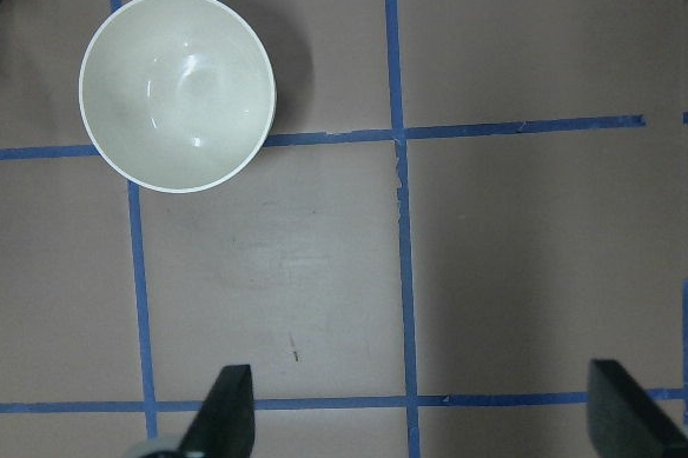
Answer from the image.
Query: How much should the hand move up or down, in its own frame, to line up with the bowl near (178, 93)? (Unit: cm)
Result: Move 9.7 centimetres up.
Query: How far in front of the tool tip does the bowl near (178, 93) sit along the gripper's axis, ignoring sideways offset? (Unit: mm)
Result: Still 324 millimetres.
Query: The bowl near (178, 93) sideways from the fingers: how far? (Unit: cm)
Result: Just about 18.2 centimetres to the left.
